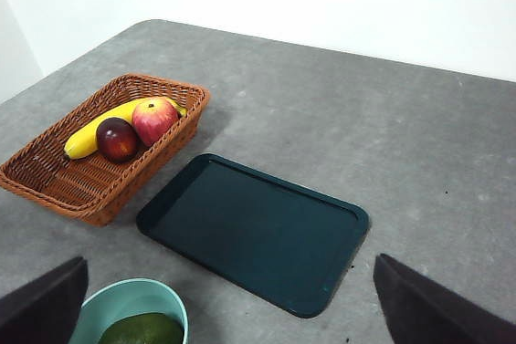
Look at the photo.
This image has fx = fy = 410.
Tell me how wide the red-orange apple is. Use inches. 2.6
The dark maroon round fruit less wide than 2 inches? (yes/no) No.
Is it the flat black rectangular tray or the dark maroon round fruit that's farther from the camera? dark maroon round fruit
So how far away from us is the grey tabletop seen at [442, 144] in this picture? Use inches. 23.0
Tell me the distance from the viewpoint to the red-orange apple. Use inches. 23.4
